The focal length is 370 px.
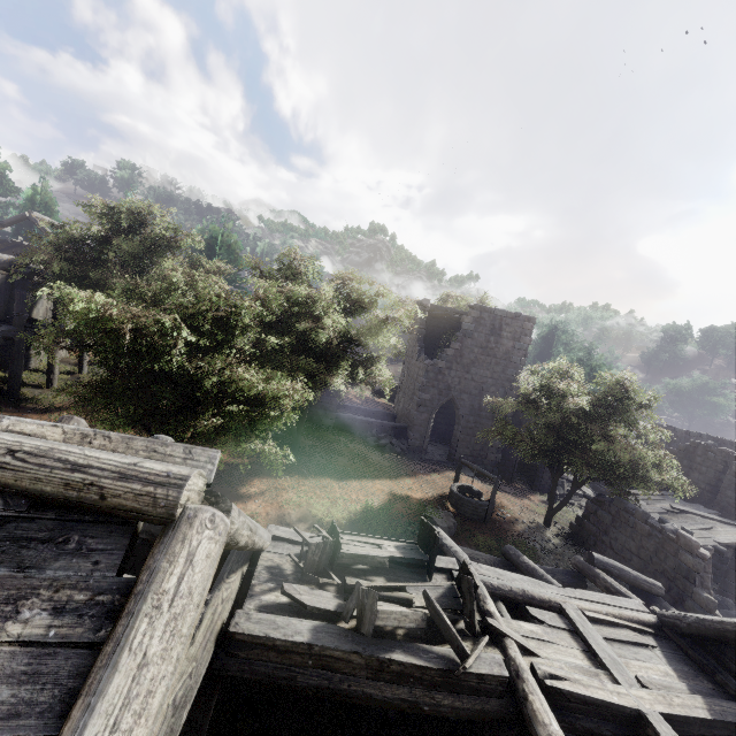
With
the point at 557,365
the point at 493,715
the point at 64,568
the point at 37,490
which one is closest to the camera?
the point at 64,568

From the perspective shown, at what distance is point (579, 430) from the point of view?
14.5m

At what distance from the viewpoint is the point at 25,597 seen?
2326mm

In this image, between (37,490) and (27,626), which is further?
(37,490)

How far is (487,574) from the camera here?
818 cm

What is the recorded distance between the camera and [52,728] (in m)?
1.97

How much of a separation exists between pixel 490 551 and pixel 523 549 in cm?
145

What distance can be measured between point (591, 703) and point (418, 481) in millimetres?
11843

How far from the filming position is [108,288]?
14148 mm

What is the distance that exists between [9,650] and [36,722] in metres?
0.42

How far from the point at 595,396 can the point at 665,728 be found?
11.9m

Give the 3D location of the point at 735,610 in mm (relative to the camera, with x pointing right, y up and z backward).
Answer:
(14602, -9621, -14625)

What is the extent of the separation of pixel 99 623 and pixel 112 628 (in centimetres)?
12

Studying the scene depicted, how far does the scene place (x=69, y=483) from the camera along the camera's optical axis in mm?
2668

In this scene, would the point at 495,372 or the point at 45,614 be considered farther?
the point at 495,372

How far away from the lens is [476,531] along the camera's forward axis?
14398mm

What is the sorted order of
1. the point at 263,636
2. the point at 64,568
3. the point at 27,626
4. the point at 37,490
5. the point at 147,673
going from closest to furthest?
the point at 147,673 < the point at 27,626 < the point at 64,568 < the point at 37,490 < the point at 263,636

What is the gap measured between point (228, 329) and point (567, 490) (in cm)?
2528

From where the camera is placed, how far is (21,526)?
8.55 ft

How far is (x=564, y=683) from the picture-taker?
5.82 meters

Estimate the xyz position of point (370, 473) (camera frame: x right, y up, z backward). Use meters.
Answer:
(0.13, -4.74, -16.58)

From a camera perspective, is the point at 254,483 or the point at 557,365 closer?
the point at 254,483

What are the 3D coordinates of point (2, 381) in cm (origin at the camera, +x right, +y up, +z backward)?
(-1704, -62, -1717)
